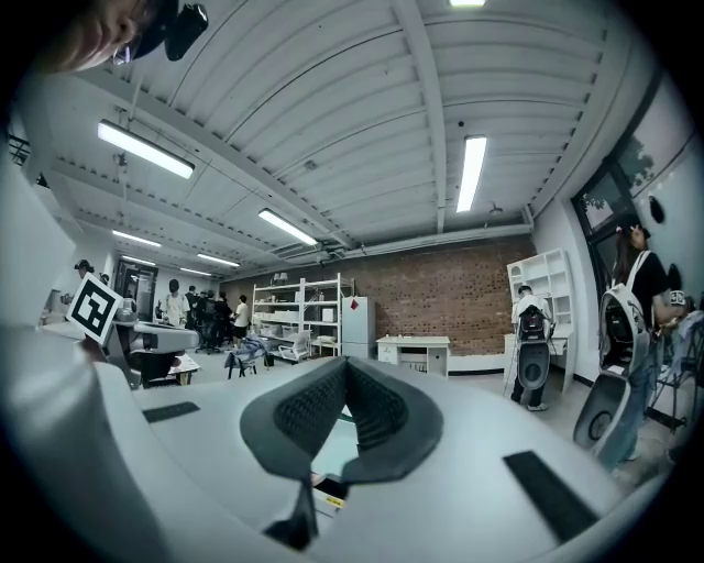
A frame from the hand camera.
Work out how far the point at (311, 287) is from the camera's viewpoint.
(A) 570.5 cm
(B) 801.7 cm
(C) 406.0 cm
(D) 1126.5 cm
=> (C)
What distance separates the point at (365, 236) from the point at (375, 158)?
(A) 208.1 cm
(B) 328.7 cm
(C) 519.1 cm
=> (A)
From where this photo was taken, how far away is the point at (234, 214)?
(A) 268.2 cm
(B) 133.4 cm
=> (A)
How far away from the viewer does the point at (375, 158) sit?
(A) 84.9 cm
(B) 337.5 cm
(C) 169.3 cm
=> (C)
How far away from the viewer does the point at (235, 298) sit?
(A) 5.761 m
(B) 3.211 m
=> (A)
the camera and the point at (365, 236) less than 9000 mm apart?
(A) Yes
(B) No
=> (A)
